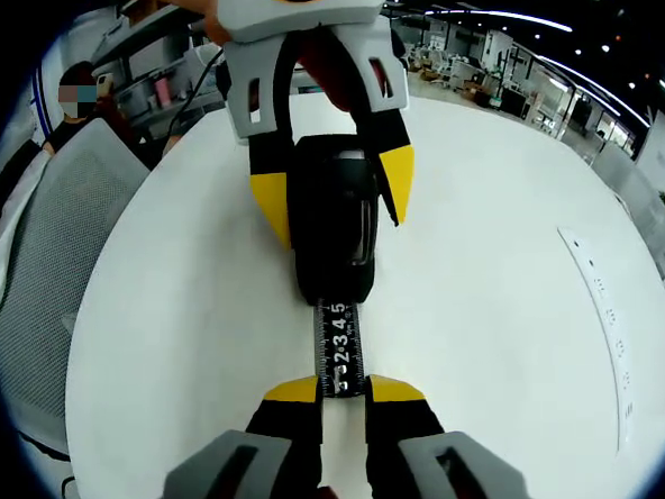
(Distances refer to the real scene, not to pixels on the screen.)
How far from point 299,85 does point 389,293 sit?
992mm

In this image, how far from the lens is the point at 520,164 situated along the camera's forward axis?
0.957 ft

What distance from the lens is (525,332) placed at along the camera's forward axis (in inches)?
5.07

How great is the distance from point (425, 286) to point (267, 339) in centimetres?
11.3

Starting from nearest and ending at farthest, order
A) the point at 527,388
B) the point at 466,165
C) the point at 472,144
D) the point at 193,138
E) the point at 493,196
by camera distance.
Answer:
the point at 527,388 < the point at 493,196 < the point at 466,165 < the point at 472,144 < the point at 193,138

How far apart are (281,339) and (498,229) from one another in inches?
8.52

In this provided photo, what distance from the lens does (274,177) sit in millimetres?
123

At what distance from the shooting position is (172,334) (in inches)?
5.40

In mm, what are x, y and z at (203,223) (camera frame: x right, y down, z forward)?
(-124, -27, 206)

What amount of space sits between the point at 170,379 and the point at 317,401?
0.12 meters

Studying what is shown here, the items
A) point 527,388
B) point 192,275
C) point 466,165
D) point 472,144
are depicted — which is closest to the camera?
point 527,388

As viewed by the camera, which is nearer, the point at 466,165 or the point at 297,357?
the point at 297,357

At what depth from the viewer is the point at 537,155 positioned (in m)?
0.34

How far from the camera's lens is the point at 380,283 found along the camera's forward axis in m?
0.16

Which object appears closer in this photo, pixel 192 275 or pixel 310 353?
pixel 310 353

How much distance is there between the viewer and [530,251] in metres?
0.18

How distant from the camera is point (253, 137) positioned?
116 millimetres

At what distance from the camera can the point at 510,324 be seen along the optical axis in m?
0.13

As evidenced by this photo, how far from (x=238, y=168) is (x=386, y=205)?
0.676ft

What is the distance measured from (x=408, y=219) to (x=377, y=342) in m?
0.11

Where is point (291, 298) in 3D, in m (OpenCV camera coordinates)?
(-0.028, 0.032, 0.155)

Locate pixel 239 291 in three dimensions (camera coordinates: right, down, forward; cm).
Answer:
(-6.6, 2.9, 15.9)

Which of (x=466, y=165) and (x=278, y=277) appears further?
(x=466, y=165)
